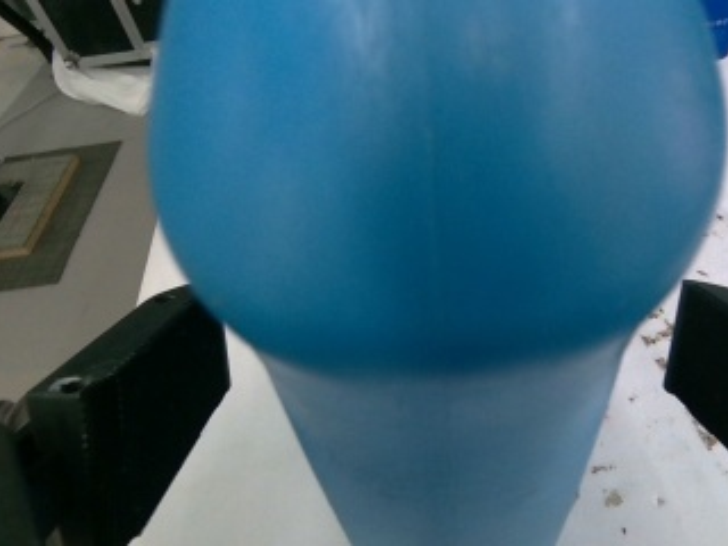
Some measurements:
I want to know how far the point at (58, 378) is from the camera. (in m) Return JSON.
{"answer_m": 0.07}

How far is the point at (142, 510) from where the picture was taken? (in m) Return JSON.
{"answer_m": 0.07}

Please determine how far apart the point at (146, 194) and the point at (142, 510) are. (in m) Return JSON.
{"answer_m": 1.51}

